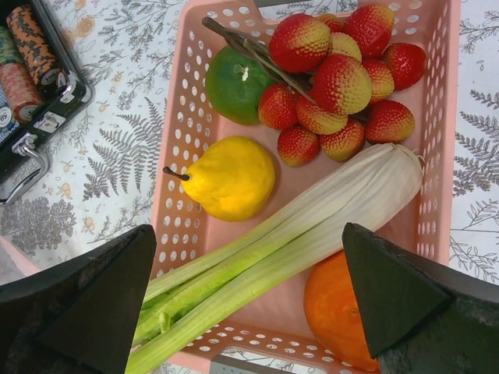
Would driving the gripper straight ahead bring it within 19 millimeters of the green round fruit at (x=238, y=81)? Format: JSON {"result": false}
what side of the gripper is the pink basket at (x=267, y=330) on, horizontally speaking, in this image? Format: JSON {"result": "right"}
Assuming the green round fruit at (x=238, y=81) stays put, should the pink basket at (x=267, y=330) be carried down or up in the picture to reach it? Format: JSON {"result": "up"}
